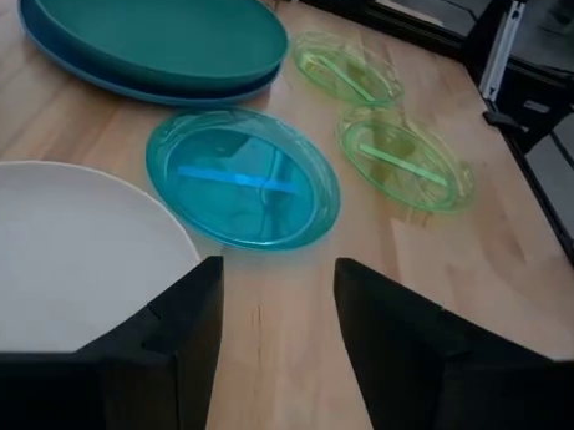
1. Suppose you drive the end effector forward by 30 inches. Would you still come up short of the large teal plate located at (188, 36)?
no
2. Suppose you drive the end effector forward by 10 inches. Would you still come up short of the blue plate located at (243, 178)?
no
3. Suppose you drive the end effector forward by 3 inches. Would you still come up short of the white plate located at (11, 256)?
yes
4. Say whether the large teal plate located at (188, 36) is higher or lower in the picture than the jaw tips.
higher
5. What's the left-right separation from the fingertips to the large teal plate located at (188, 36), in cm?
7.7 centimeters left
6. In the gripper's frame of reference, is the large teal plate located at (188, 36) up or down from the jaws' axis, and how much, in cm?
8.3 centimeters up
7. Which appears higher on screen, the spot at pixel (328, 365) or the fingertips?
the fingertips
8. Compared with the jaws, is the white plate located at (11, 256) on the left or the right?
left
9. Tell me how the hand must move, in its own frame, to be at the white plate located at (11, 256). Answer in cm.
14.2 centimeters left, 4.5 centimeters down, 10.3 centimeters forward
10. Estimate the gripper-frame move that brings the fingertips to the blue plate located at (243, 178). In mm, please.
15 millimeters left, 33 millimeters down, 220 millimeters forward
